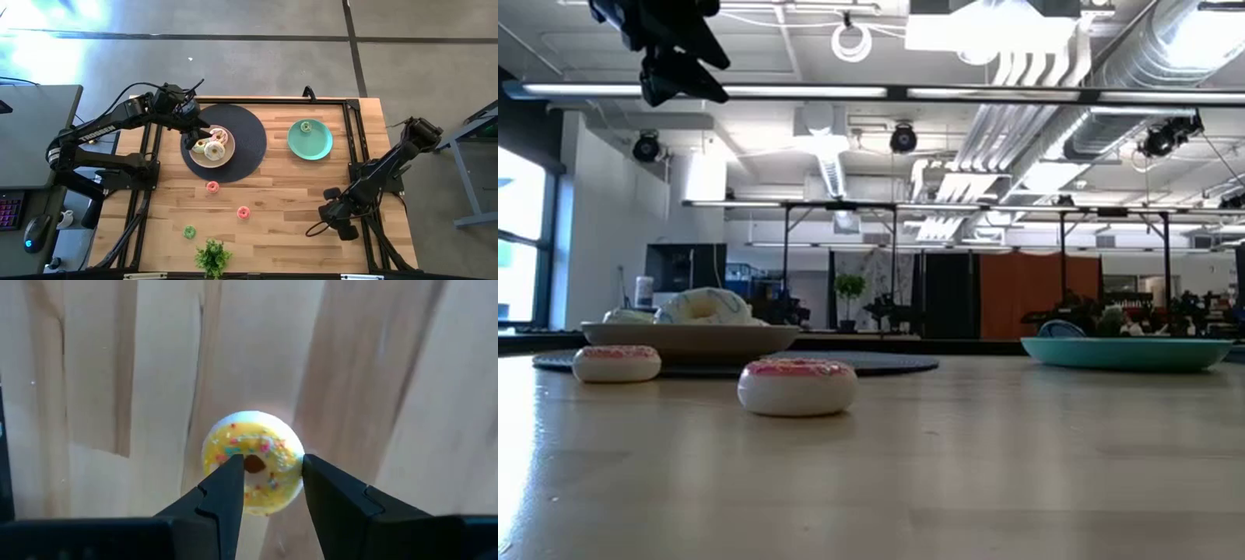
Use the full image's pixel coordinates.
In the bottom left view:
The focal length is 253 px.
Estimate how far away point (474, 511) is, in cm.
10.7
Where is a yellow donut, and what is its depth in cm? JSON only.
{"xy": [256, 448], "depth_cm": 10.3}
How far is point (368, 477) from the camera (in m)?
0.115
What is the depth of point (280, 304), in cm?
10.8
